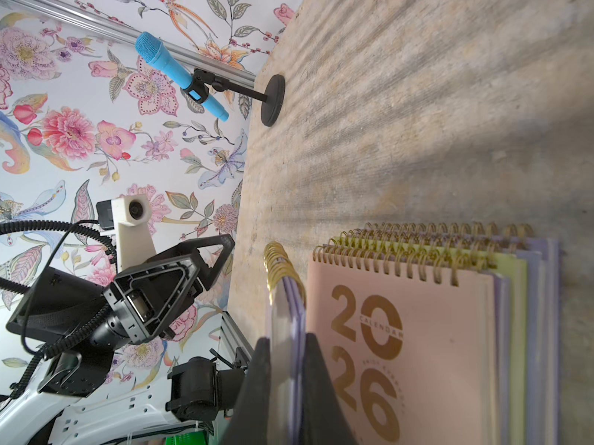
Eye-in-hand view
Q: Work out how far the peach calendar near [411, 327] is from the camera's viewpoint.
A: 15.0 cm
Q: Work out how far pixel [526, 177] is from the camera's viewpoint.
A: 16.8 cm
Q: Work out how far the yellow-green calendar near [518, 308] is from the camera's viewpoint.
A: 13.4 cm
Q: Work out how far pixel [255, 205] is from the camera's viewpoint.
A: 64.1 cm
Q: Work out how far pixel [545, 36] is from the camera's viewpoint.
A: 16.6 cm
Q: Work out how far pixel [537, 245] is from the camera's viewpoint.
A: 15.0 cm
